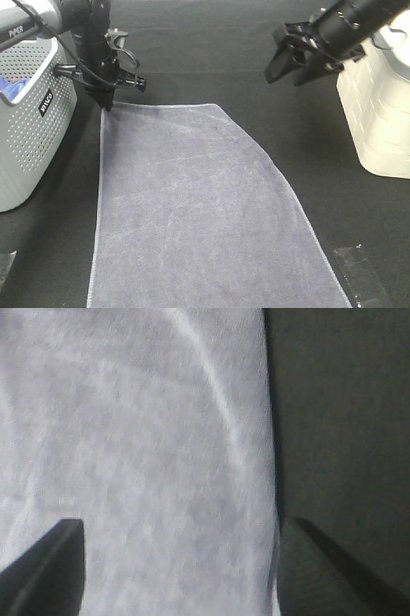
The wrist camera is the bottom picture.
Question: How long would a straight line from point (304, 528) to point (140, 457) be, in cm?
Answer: 21.3 centimetres

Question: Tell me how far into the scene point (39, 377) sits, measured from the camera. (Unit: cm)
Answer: 34.4 centimetres

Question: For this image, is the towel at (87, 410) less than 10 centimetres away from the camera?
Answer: no

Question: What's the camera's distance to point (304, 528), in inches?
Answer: 4.4 inches

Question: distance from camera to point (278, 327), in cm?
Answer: 29.2 centimetres

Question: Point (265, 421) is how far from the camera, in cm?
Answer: 28.9 centimetres

